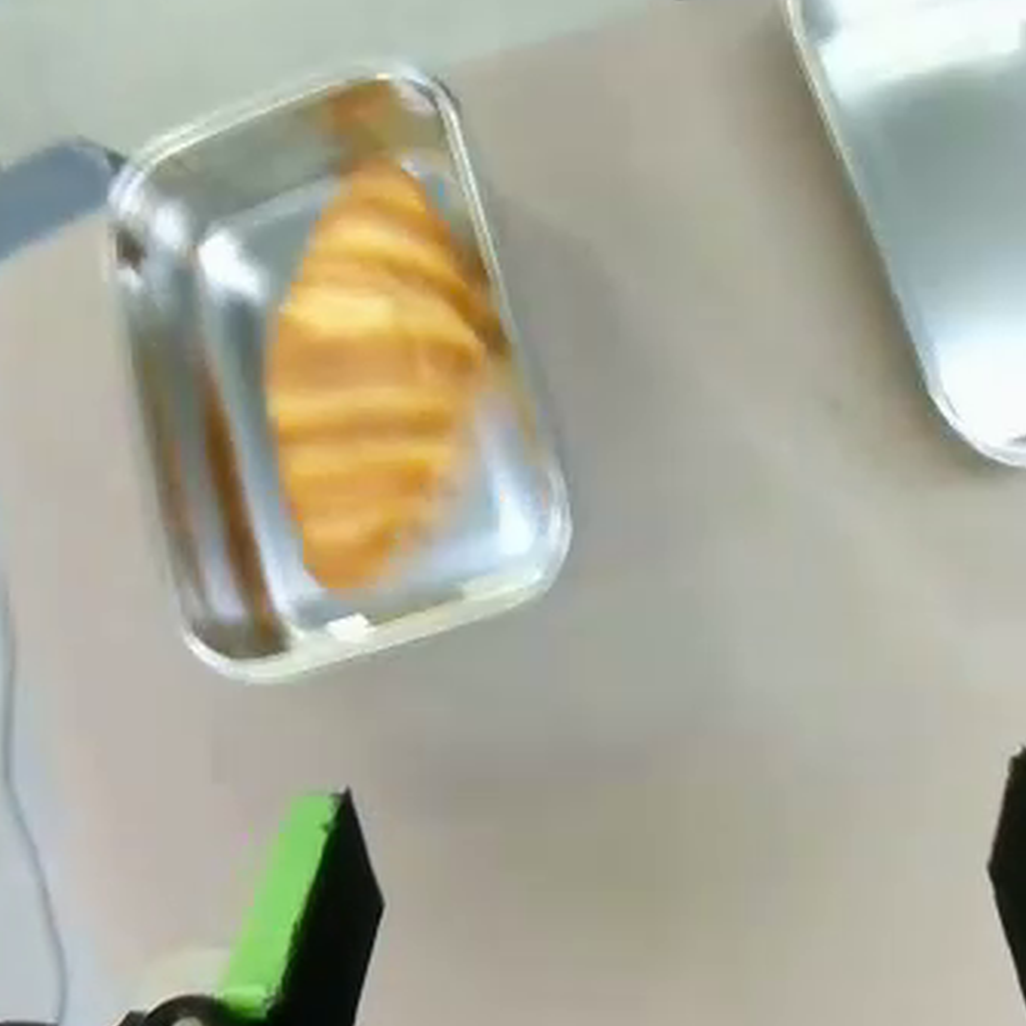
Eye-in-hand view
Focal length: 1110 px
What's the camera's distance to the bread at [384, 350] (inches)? approx. 13.4 inches
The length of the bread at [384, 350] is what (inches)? approx. 5.1 inches
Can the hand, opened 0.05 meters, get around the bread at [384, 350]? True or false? false
